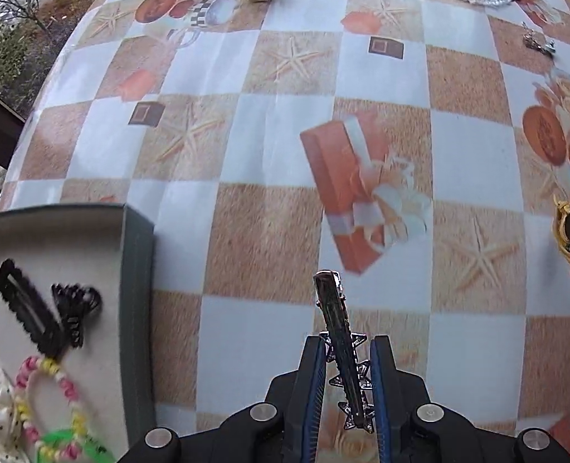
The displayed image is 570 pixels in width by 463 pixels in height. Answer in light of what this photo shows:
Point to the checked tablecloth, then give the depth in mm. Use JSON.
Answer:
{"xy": [256, 145], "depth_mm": 210}

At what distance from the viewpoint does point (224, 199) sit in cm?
20.2

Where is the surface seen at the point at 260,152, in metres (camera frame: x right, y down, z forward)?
(-0.016, -0.048, 0.208)

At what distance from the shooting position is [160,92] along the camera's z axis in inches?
8.97

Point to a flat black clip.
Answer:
[25,303]

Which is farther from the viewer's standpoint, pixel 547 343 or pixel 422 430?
pixel 547 343

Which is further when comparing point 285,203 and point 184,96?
point 184,96

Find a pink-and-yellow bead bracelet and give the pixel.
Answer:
(49, 406)

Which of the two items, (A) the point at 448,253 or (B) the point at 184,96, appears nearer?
(A) the point at 448,253

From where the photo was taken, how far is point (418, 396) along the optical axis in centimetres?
8.0

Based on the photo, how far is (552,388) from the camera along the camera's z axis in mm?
150

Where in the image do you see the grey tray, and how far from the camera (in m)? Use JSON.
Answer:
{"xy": [139, 279], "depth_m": 0.177}

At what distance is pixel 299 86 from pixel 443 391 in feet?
0.695

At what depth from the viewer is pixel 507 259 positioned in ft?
0.575

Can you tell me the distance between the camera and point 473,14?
230 mm

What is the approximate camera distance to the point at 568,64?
211mm

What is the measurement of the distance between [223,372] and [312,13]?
0.873 ft

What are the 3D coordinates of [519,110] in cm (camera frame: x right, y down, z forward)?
(16.9, -9.5, 20.1)

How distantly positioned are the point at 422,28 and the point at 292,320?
241mm

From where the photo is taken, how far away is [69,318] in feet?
0.570

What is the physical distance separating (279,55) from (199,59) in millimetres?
61
